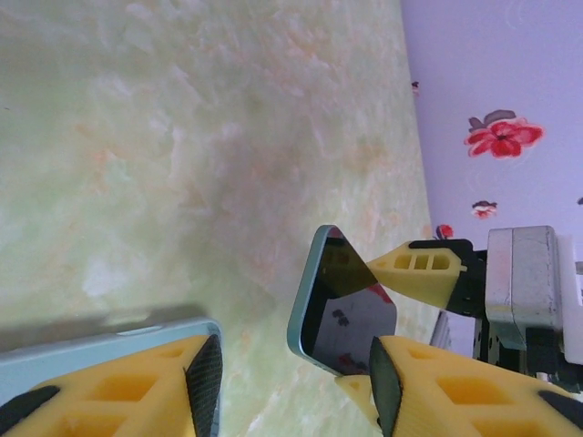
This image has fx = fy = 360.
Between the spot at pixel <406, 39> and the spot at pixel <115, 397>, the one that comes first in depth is the spot at pixel <115, 397>.
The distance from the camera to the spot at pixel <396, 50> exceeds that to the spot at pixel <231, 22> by 0.331 m.
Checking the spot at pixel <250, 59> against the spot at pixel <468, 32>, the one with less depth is the spot at pixel <250, 59>.
